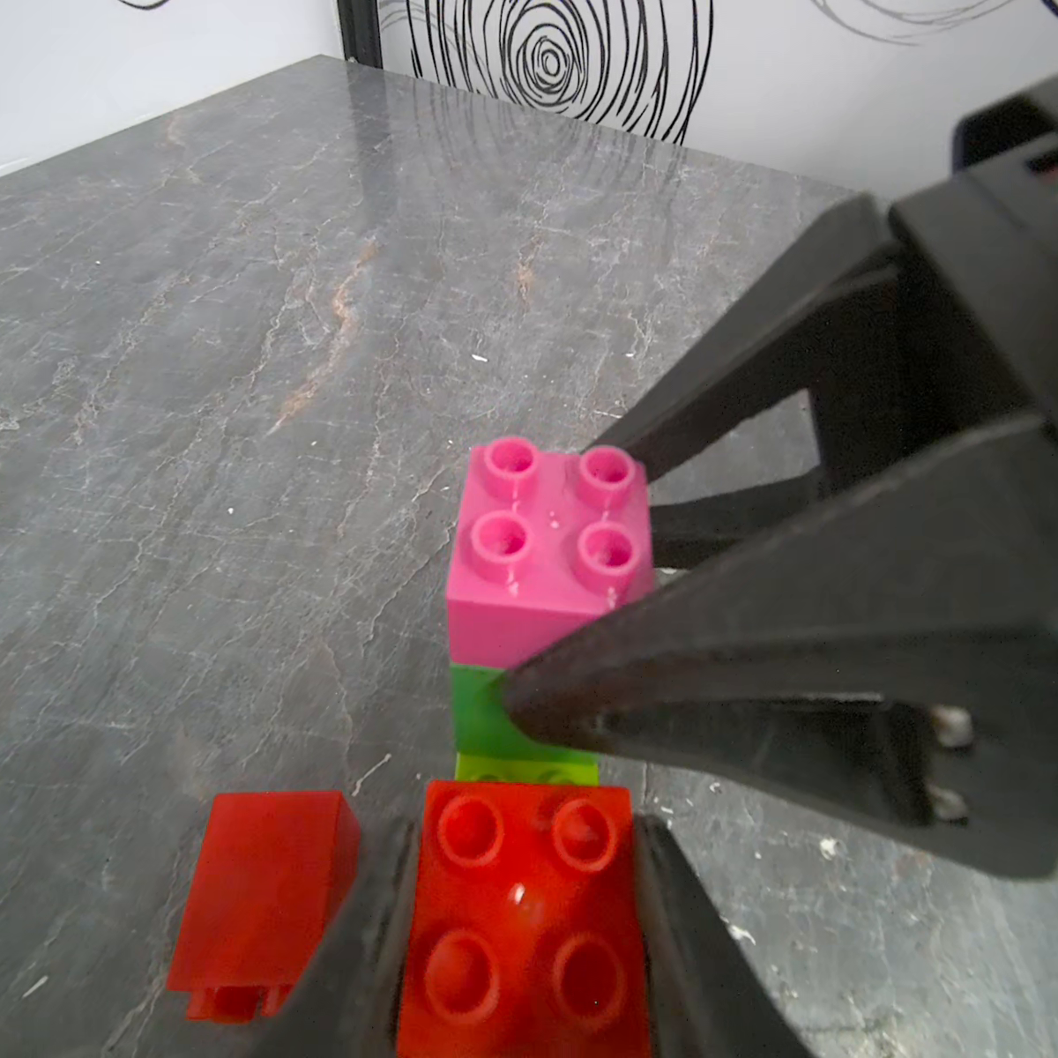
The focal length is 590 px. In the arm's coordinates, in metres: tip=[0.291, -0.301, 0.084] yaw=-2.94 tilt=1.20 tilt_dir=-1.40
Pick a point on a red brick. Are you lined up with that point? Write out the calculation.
Red brick: at (523, 927)
Where the gripper would land if lowered vertically: (525, 868)
Error right in the image ≈ -0.001 m
Error up in the image ≈ -0.009 m
Image right, in the arm's axes = (cos(yaw), sin(yaw)) = (cos(-2.94), sin(-2.94)) = (-0.980, -0.200)
Image up, in the arm's axes = (-sin(yaw), cos(yaw)) = (0.200, -0.980)
Move = error right · image right + error up · image up = -0.001 · (-0.980, -0.200) + (-0.009) · (0.200, -0.980) = (-0.001, 0.009) m
Goal = tip + move = (0.291, -0.301) + (-0.001, 0.009) = (0.290, -0.292) m
Distance to move = √((-0.001)² + 0.009²) = 0.009 m
Lined up (within 0.02 m)? 0.009 < 0.02, so yes
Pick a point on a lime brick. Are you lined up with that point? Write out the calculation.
Lime brick: at (527, 765)
Where the gripper would land if lowered vertically: (525, 868)
Error right in the image ≈ 0.002 m
Error up in the image ≈ 0.020 m
Image right, in the arm's axes = (cos(yaw), sin(yaw)) = (cos(-2.94), sin(-2.94)) = (-0.980, -0.200)
Image up, in the arm's axes = (-sin(yaw), cos(yaw)) = (0.200, -0.980)
Move = error right · image right + error up · image up = 0.002 · (-0.980, -0.200) + 0.020 · (0.200, -0.980) = (0.002, -0.020) m
Goal = tip + move = (0.291, -0.301) + (0.002, -0.020) = (0.293, -0.321) m
Distance to move = √(0.002² + (-0.020)²) = 0.02010 m
Lined up (within 0.02 m)? 0.02010 ≥ 0.02, so no
